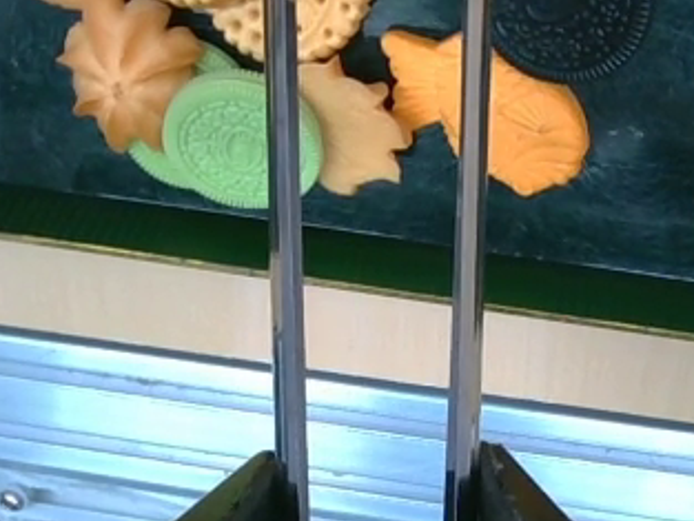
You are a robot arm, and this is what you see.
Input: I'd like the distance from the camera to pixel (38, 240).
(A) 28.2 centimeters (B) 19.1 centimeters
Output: A
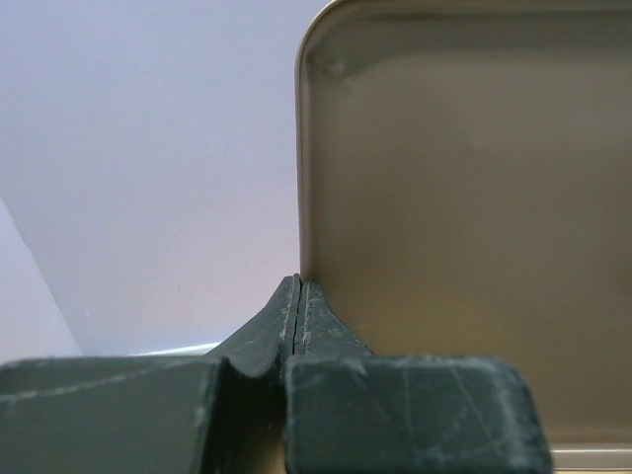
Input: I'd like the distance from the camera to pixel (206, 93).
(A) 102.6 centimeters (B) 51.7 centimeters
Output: B
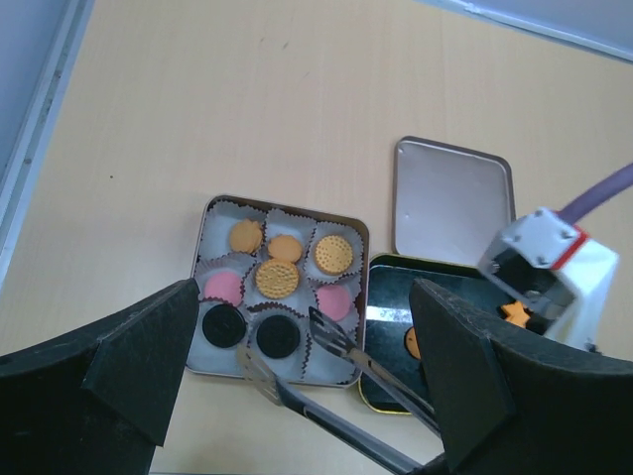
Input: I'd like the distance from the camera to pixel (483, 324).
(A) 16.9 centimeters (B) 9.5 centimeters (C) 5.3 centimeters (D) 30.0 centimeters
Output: B
